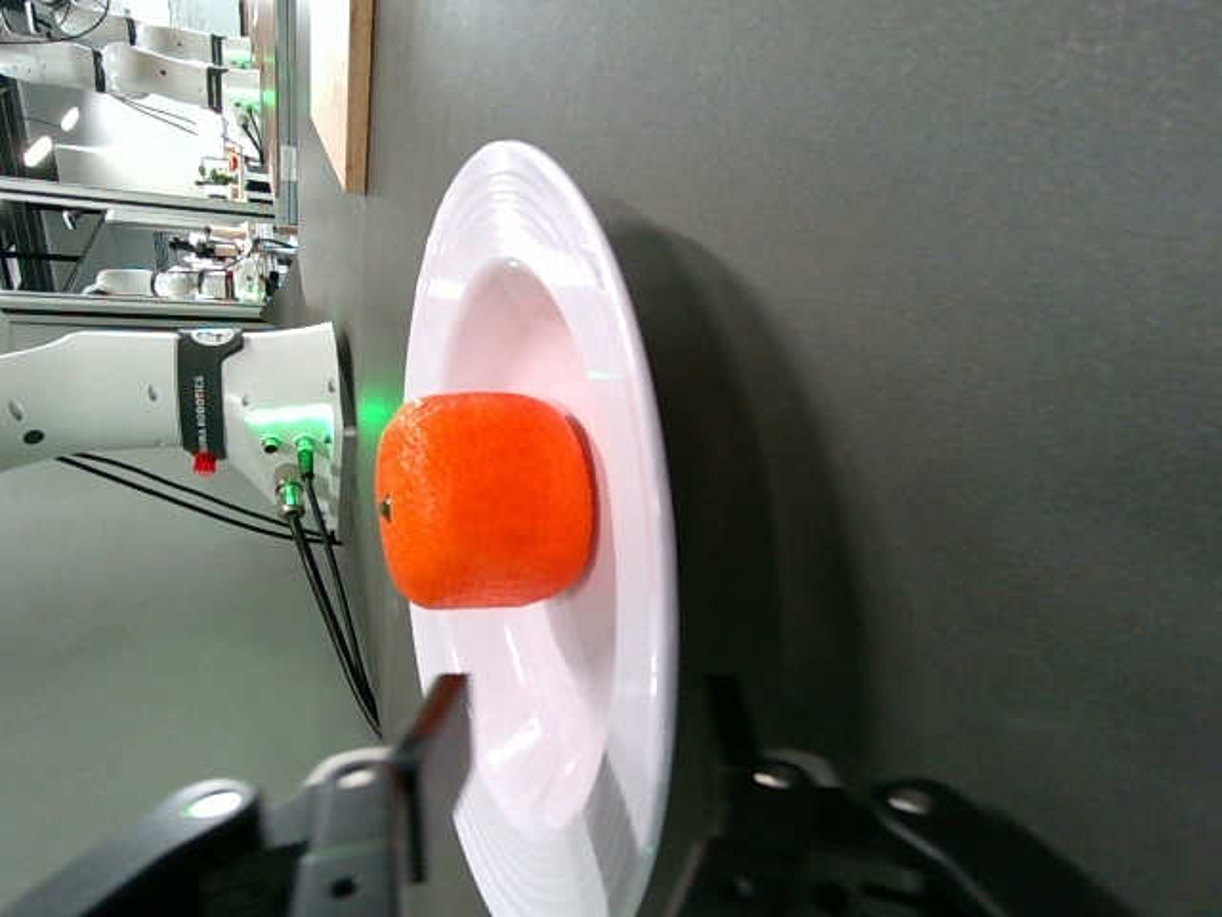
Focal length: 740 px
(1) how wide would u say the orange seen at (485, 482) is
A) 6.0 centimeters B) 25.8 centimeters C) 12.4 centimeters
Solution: A
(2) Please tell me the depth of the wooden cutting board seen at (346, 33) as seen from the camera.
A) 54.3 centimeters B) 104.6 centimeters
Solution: A
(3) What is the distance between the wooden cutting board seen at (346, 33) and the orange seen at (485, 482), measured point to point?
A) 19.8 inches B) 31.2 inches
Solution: A
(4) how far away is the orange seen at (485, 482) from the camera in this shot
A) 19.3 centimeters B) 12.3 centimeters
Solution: A
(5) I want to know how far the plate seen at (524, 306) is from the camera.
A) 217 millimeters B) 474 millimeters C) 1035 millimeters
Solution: A
